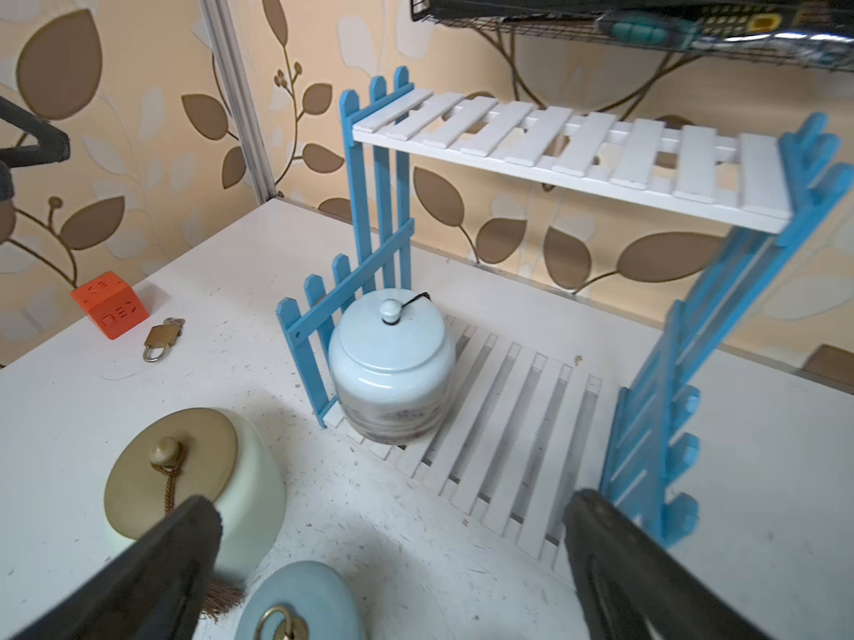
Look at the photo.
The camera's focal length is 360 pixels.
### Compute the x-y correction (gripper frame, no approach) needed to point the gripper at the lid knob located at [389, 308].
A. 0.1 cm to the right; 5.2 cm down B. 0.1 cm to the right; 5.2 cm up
A.

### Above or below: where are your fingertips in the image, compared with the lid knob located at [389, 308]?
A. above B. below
B.

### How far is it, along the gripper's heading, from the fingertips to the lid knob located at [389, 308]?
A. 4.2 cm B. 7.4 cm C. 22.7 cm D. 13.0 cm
C.

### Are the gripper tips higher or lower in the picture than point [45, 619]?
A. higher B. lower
A.

